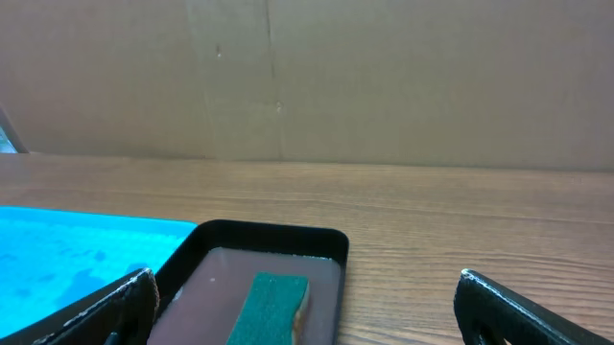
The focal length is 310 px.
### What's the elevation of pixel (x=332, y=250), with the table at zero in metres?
Roughly 0.017 m

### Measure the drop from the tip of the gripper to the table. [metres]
Roughly 0.183 m

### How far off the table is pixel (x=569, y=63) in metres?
Roughly 0.187 m

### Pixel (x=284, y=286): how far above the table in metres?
Roughly 0.030 m

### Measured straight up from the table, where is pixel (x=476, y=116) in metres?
Roughly 0.101 m

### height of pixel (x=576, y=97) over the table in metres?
Roughly 0.135 m

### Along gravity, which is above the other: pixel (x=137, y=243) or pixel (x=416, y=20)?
Pixel (x=416, y=20)

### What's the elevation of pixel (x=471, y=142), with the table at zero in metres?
Roughly 0.051 m

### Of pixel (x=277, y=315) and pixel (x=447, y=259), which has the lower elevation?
Pixel (x=447, y=259)

